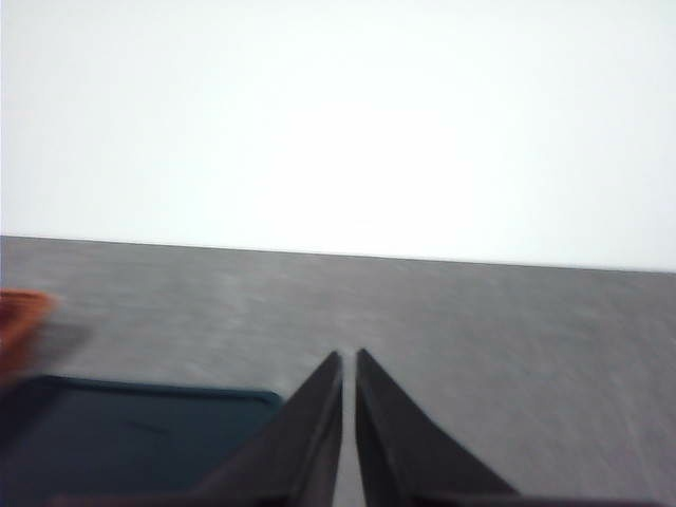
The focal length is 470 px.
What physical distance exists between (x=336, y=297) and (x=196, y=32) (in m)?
0.415

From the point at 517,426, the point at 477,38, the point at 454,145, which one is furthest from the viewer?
the point at 454,145

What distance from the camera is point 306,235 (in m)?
0.767

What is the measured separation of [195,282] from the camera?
682 mm

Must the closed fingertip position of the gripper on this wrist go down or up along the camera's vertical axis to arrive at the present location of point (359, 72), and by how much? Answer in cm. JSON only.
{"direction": "up", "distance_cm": 27.9}

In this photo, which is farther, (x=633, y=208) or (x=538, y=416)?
(x=633, y=208)

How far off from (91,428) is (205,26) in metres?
0.525

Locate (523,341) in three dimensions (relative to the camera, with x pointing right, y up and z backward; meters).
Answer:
(0.207, -0.105, -0.558)

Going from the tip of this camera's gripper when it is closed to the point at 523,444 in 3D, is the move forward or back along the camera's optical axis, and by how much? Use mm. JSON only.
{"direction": "forward", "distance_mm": 288}

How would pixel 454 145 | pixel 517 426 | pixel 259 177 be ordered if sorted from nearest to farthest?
pixel 517 426 → pixel 454 145 → pixel 259 177

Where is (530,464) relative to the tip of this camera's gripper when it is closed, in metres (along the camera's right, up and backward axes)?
(0.150, -0.144, -0.269)

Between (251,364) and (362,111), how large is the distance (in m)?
0.387

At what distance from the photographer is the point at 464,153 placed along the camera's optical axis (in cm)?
69.3

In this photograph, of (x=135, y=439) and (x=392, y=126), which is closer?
(x=135, y=439)

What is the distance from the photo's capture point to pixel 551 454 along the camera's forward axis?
402 mm

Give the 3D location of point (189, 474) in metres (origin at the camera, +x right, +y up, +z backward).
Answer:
(-0.121, -0.172, -0.370)

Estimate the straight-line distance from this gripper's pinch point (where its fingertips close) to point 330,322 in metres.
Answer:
0.469

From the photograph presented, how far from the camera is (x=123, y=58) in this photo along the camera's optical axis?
2.253 ft

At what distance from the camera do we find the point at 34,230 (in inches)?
31.96

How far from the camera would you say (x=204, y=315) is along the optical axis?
59.8 centimetres

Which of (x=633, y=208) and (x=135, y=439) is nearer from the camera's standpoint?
(x=135, y=439)

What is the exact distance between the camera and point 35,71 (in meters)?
0.706

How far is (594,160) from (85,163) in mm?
767

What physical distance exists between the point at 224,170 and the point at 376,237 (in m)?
0.258

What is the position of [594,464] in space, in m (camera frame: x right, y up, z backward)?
(0.203, -0.175, -0.393)

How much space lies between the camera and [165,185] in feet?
2.482

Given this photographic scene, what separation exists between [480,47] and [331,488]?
0.650 metres
